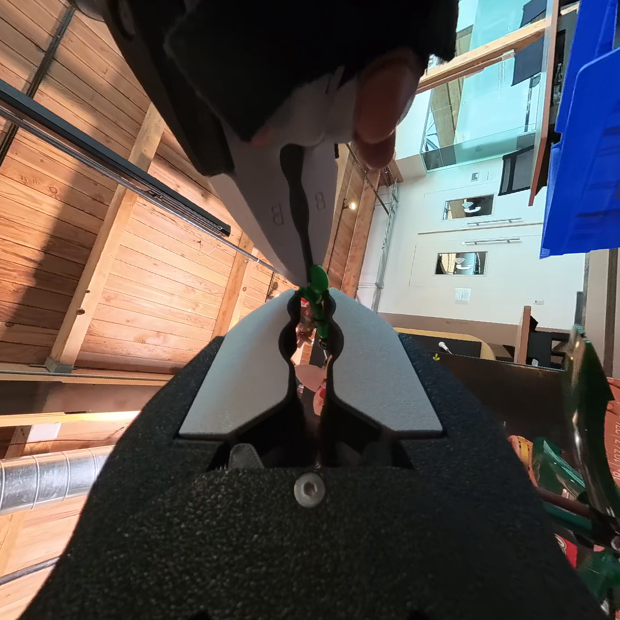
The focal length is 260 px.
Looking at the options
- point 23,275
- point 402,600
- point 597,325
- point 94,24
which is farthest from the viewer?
point 94,24

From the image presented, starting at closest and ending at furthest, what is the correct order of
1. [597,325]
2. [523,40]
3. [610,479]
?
[610,479] < [597,325] < [523,40]

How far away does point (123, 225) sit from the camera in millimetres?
1975

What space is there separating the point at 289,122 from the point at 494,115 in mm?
6193

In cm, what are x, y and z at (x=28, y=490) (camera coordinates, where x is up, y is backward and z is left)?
(-90.9, -130.6, 141.2)

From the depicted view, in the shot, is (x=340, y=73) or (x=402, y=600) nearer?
(x=402, y=600)

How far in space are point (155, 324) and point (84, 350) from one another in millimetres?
551

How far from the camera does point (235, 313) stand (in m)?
2.85

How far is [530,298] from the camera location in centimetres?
390.3

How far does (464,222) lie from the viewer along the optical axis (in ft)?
15.56

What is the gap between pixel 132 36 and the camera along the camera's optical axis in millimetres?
64

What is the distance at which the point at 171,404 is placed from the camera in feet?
0.23

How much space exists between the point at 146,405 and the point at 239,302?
2.91 m

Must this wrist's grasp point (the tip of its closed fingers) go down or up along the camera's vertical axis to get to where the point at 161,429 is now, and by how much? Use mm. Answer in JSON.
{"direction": "down", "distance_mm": 39}

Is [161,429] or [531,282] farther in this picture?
[531,282]

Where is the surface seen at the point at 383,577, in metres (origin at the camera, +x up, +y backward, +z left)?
(-0.041, -0.040, -0.011)

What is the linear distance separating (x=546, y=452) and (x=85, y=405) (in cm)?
177.4

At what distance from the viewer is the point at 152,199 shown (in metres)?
1.94

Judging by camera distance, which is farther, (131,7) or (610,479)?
(610,479)

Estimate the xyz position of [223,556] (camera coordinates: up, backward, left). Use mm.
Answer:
(-40, -42, 14)

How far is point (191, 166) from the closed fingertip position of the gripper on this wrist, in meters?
3.08

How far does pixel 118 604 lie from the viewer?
38mm

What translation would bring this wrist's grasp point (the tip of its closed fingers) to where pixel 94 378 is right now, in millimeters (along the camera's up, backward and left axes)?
(-488, -1671, 1507)

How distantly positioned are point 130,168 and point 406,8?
2.37 metres

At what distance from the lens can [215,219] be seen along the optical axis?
2.38m

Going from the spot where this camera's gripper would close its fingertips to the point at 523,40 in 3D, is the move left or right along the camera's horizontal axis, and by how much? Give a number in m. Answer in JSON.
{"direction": "right", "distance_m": 2.503}

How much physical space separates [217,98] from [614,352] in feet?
1.96
